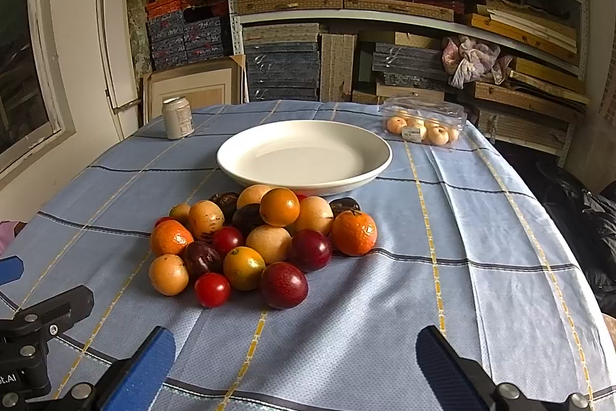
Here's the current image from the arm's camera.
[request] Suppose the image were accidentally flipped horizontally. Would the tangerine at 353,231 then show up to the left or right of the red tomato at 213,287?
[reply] Left.
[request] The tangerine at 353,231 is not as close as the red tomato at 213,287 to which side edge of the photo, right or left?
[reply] Left.
